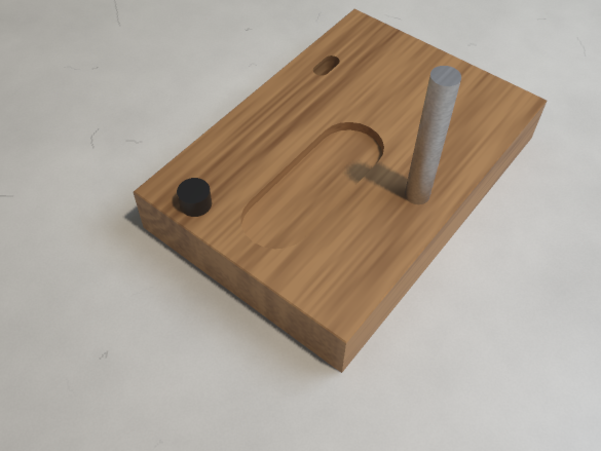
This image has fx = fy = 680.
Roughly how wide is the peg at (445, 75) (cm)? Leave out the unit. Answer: 1.1
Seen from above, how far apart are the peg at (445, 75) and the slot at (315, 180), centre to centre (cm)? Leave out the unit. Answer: 4.4
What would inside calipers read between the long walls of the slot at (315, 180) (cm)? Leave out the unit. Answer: 3.0
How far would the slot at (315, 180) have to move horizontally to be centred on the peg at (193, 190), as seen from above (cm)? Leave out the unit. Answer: 5.2
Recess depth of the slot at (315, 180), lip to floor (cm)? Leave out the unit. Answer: 0.5
